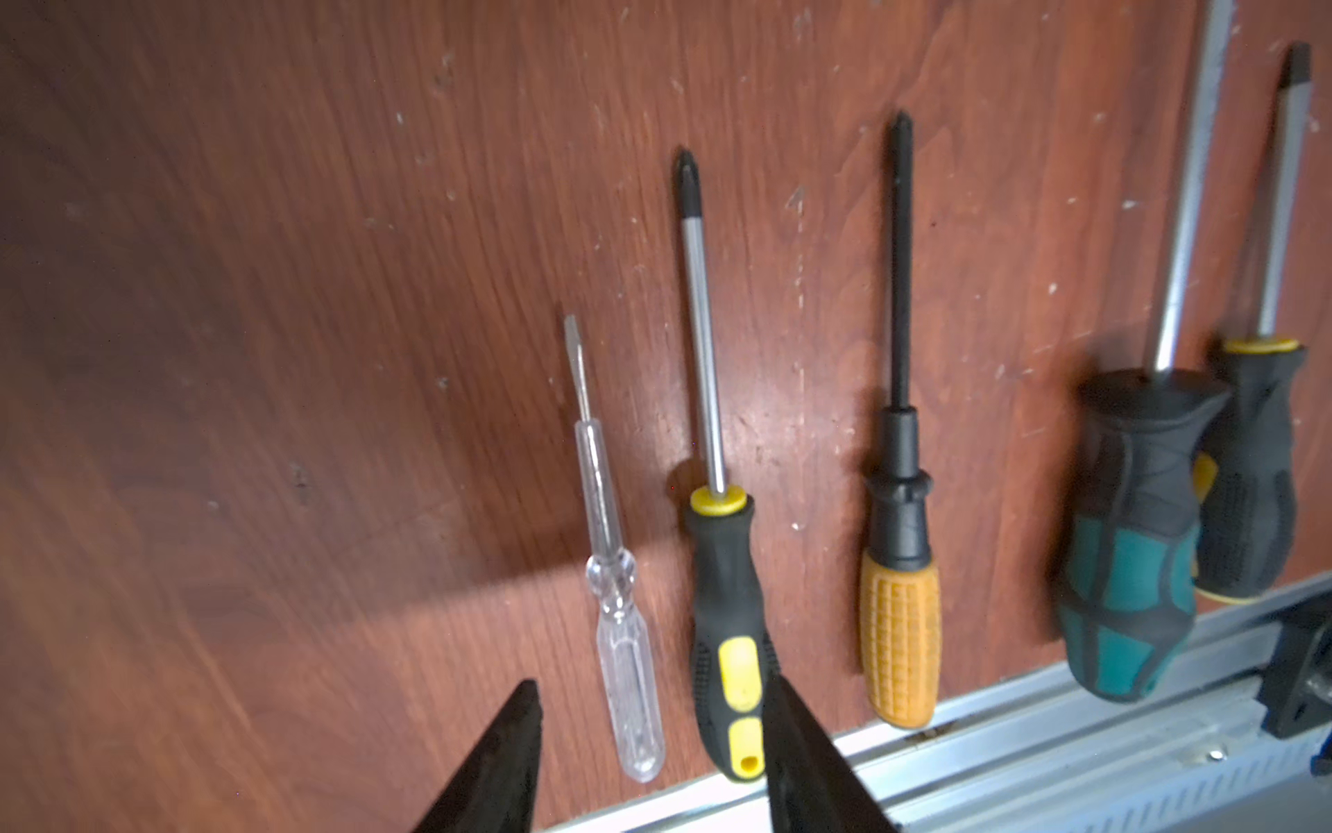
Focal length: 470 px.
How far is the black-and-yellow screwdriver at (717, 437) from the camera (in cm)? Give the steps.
True size: about 14.8 cm
Endpoints: (699, 183), (743, 780)
Size in pixels = sqrt((743 - 699)^2 + (780 - 183)^2) = 599 px
Depth = focal length * true size / size in pixels = 470 * 14.8 / 599 = 11.6 cm
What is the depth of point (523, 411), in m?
0.113
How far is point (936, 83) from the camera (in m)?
0.108
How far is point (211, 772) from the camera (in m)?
0.127
